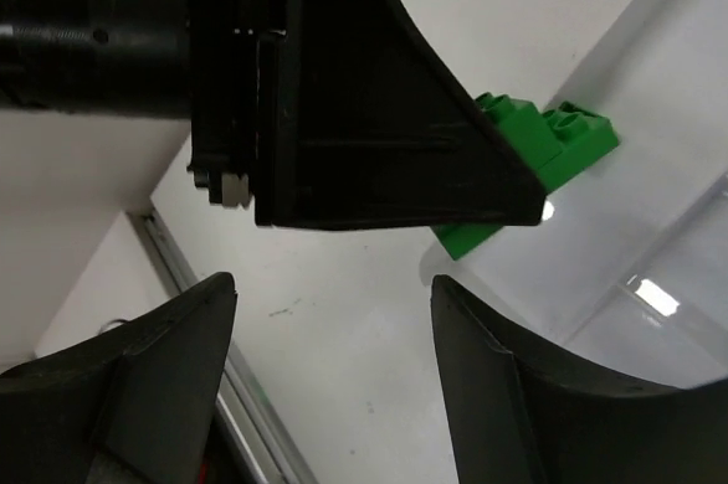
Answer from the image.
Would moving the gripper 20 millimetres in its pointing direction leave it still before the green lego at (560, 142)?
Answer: Yes
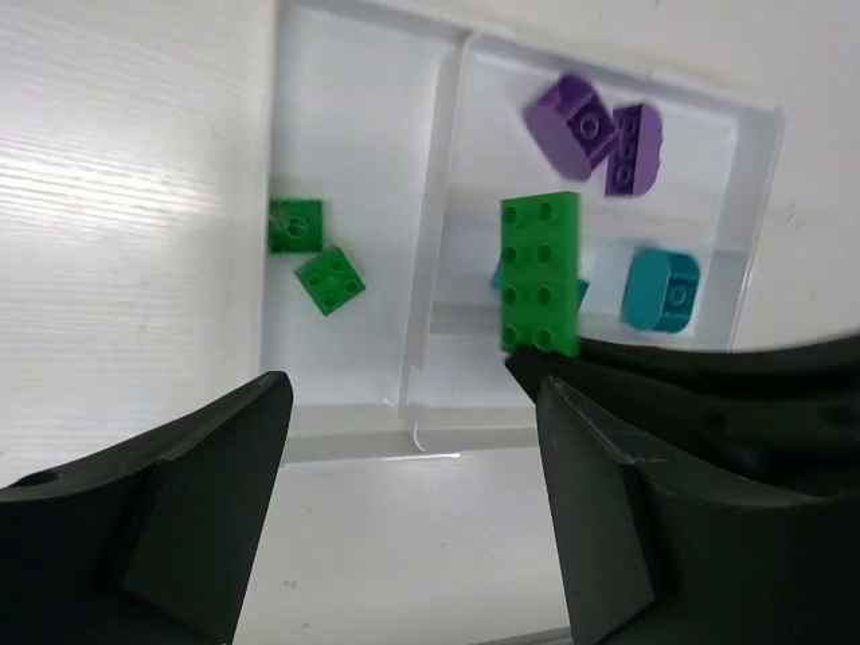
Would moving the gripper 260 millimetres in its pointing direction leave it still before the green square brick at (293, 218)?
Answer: No
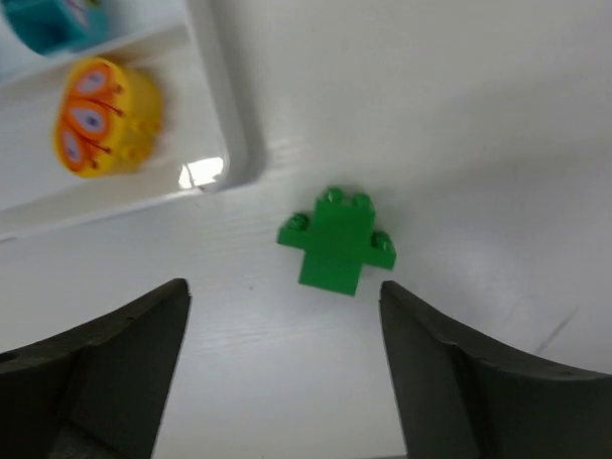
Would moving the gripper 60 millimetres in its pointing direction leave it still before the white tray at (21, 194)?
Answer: Yes
